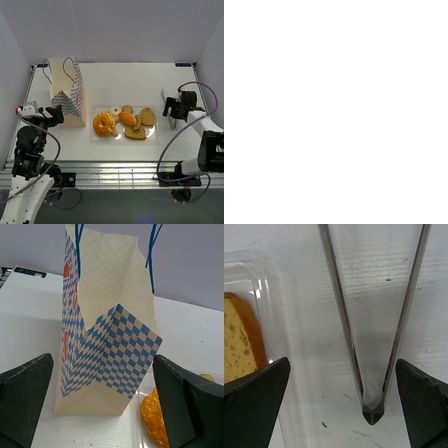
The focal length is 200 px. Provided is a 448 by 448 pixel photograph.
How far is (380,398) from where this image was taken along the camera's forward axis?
0.648 ft

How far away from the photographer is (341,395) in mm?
206

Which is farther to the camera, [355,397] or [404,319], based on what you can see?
[355,397]

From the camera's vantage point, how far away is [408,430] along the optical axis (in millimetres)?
116

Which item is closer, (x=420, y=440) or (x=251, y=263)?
(x=420, y=440)

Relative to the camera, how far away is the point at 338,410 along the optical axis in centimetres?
21.1

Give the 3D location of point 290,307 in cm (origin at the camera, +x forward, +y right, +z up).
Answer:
(19.8, -4.4, 2.7)

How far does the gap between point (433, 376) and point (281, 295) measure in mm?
166

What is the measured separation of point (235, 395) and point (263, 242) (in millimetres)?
156

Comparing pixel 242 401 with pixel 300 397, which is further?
pixel 300 397

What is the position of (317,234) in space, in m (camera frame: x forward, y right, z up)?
(0.179, -0.016, 0.090)

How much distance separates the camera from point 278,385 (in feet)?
0.42

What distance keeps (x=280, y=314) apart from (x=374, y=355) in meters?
0.10

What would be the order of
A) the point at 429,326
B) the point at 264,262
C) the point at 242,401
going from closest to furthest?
the point at 242,401 → the point at 429,326 → the point at 264,262

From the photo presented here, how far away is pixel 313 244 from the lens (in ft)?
0.60

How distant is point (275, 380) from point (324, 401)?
0.10 meters

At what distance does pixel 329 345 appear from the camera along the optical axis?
198mm

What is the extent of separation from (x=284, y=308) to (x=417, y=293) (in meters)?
0.13

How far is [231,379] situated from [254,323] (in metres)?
0.06

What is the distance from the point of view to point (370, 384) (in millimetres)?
197

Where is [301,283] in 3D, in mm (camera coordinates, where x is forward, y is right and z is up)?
(191, -32, 50)

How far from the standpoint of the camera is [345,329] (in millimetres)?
191

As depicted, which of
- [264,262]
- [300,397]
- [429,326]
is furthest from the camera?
[300,397]
